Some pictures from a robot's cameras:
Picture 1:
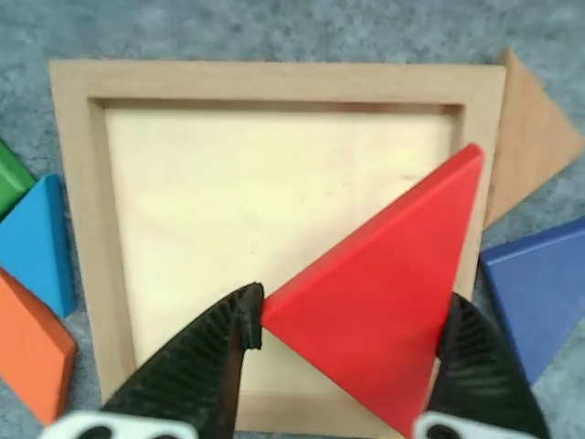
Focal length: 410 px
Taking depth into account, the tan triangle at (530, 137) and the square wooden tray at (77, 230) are 5 inches apart.
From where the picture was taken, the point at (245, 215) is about 5 inches away.
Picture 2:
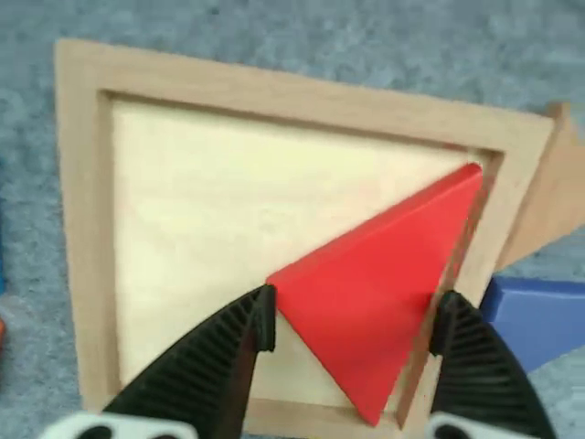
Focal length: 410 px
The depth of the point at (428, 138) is 4 inches.
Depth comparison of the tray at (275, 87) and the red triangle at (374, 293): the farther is the red triangle.
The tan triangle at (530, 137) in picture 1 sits 4 inches from the camera.
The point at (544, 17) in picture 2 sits 4 inches from the camera.
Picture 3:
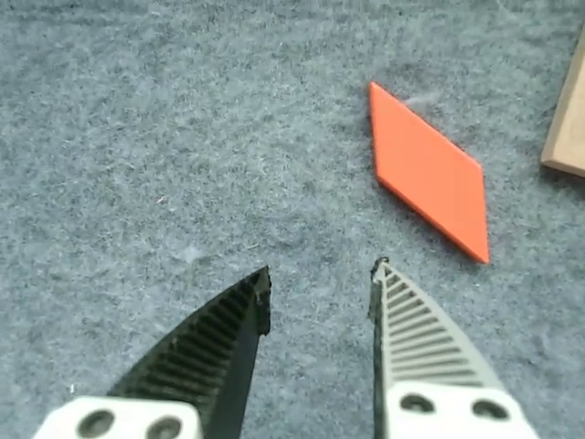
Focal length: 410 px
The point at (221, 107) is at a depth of 6 inches.
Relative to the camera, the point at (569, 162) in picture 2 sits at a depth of 4 inches.
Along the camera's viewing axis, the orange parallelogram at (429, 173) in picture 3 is 6 inches out.
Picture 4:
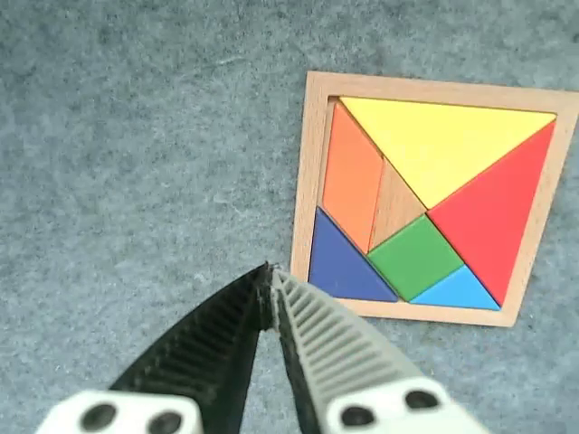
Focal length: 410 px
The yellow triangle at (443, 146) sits 7 inches from the camera.
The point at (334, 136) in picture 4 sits 7 inches from the camera.
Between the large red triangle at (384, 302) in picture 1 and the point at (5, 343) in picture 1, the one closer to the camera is the large red triangle at (384, 302) in picture 1.
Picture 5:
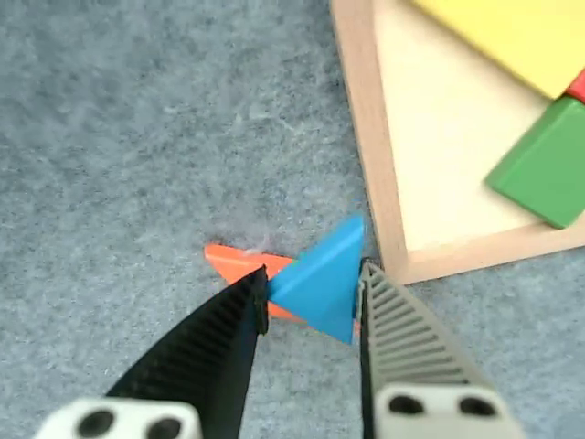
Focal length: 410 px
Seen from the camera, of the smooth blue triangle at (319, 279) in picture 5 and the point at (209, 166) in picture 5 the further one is the point at (209, 166) in picture 5.
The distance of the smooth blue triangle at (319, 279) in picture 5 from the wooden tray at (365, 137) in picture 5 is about 2 inches.
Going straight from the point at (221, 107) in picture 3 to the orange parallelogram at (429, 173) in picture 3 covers 3 inches.
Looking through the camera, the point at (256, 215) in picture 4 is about 8 inches away.
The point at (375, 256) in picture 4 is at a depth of 8 inches.
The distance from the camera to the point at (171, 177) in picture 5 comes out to 6 inches.
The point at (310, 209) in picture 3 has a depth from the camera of 6 inches.
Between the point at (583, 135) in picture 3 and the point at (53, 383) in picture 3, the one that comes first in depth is the point at (583, 135) in picture 3.
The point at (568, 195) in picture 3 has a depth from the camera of 6 inches.
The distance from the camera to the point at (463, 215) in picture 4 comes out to 8 inches.
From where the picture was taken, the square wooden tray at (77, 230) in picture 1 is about 5 inches away.
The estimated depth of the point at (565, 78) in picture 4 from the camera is 7 inches.
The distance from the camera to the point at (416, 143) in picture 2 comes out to 4 inches.
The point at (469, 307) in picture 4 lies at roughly 8 inches from the camera.
